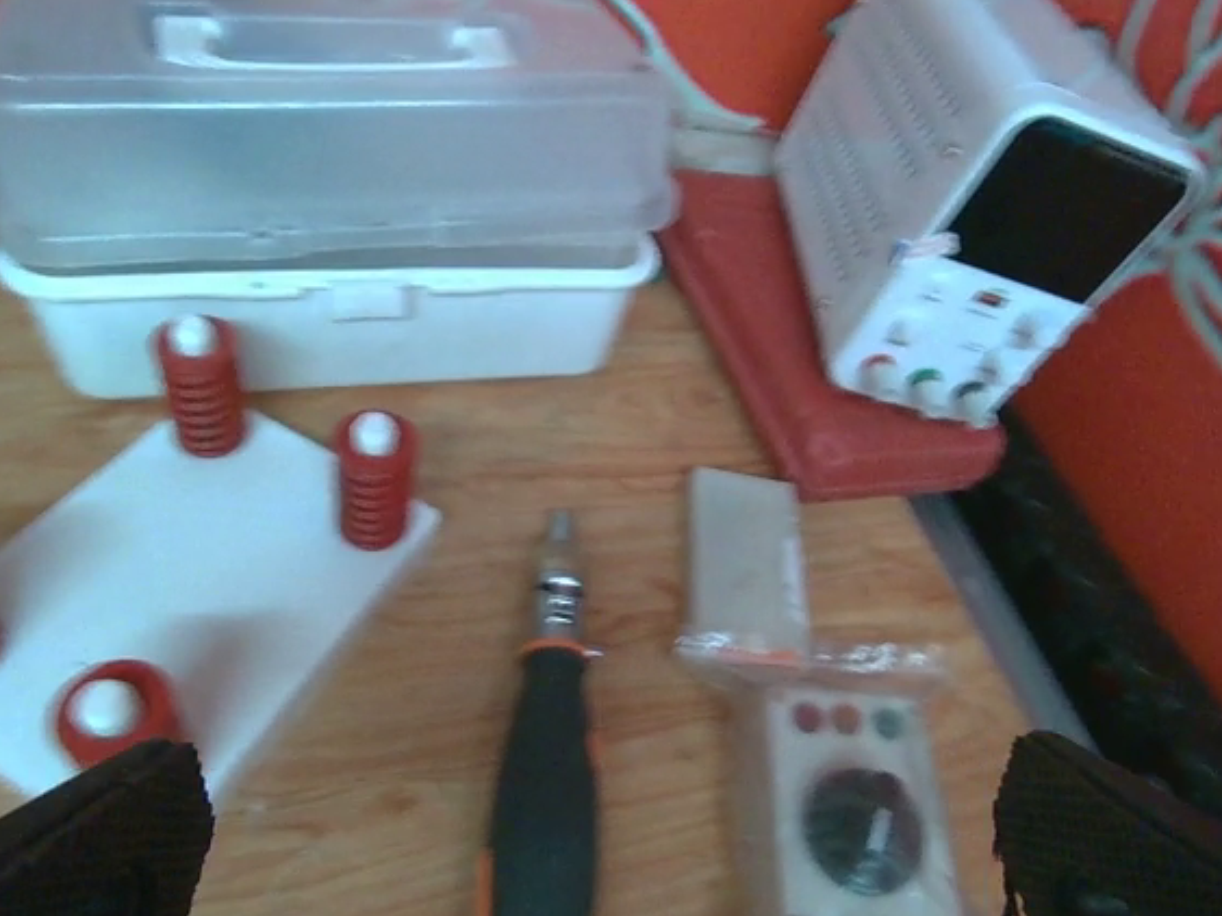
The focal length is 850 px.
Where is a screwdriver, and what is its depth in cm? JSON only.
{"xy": [545, 786], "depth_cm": 27.0}
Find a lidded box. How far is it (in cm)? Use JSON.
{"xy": [320, 133], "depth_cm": 30.4}
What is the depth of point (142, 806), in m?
0.08
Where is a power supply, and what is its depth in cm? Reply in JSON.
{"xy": [949, 211], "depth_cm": 32.8}
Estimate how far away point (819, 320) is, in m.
0.41
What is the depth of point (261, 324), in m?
0.35
